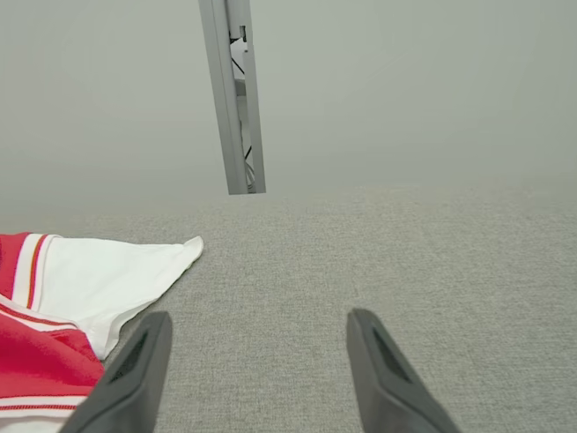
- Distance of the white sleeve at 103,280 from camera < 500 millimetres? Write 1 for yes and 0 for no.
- 1
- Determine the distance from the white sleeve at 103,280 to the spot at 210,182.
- 491 millimetres
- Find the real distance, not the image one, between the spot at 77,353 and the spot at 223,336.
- 79 millimetres
